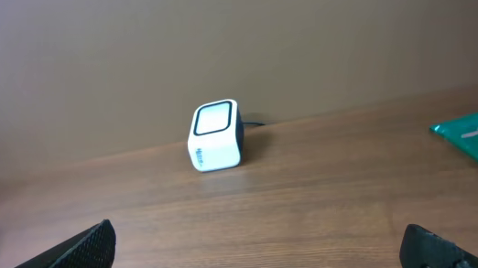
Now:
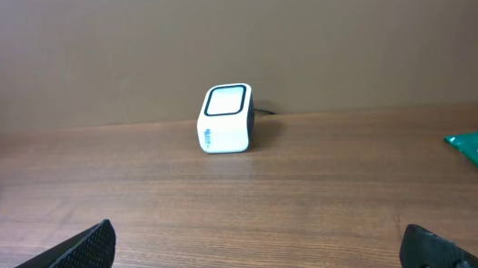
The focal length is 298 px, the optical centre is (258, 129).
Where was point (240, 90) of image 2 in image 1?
[226, 106]
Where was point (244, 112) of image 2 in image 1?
[232, 128]
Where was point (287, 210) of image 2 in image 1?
[282, 219]
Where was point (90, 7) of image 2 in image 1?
[71, 45]
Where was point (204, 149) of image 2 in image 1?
[198, 169]
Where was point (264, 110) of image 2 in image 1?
[252, 122]
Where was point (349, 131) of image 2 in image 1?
[337, 132]
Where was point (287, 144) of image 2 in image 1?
[279, 153]
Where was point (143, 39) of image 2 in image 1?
[126, 69]
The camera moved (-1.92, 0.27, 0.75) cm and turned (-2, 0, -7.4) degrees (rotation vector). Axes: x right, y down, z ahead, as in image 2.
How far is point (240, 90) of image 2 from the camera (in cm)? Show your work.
Same point in image 1: (226, 106)
Lens distortion: small
Without the rotation = (226, 106) rotated by (2, 0, 7.4) degrees = (230, 92)
Shift in x = 230 - 240 = -10 px
Pixels from centre = 230 - 258 = -28 px
Depth = (focal length * move right - pixels from centre * move ahead) / shift = (298 * (-1.92) - (-28) * 0.75) / (-10) = (-572.16 - (-21)) / (-10) = -551.16 / (-10) = 55.1 cm
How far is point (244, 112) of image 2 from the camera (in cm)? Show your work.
Same point in image 1: (232, 128)
Lens distortion: small
Without the rotation = (232, 128) rotated by (2, 0, 7.4) degrees = (233, 114)
Shift in x = 233 - 244 = -11 px
Pixels from centre = 233 - 258 = -25 px
Depth = (focal length * move right - pixels from centre * move ahead) / shift = (298 * (-1.92) - (-25) * 0.75) / (-11) = (-572.16 - (-18.75)) / (-11) = -553.41 / (-11) = 50.3 cm
